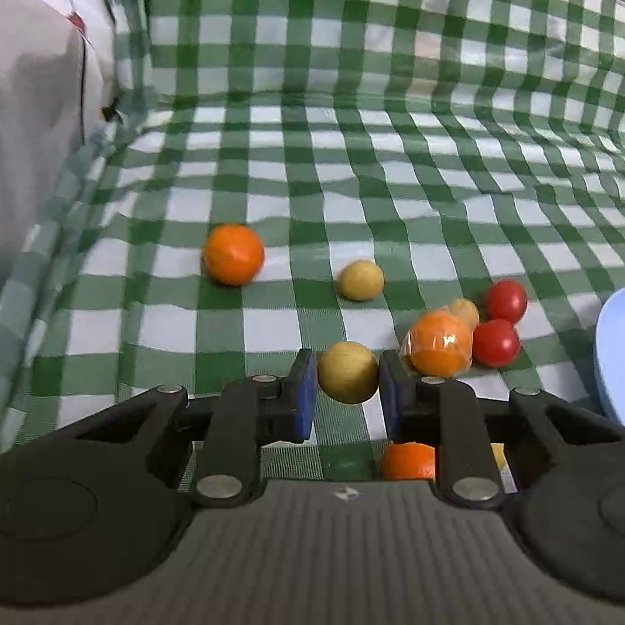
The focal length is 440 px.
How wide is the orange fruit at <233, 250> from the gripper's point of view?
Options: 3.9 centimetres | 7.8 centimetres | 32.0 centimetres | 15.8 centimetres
3.9 centimetres
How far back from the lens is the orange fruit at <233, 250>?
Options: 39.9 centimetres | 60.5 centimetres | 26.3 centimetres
26.3 centimetres
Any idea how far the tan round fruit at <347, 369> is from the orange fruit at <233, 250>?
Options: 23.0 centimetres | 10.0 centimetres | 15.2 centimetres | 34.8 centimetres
15.2 centimetres
